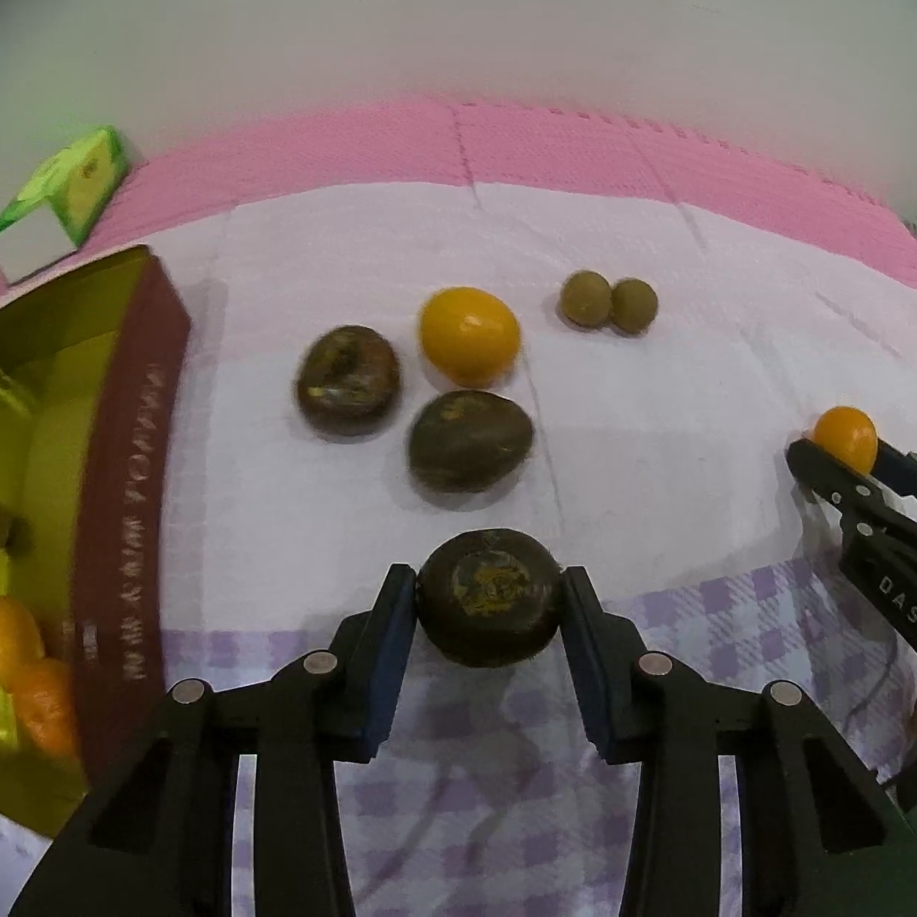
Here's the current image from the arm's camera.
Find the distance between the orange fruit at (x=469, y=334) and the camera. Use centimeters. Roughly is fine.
about 15 cm

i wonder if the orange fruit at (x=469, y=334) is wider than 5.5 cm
no

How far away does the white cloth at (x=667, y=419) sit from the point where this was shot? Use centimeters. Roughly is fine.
about 18 cm

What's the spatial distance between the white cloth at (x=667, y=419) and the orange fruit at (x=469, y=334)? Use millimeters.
about 91 mm

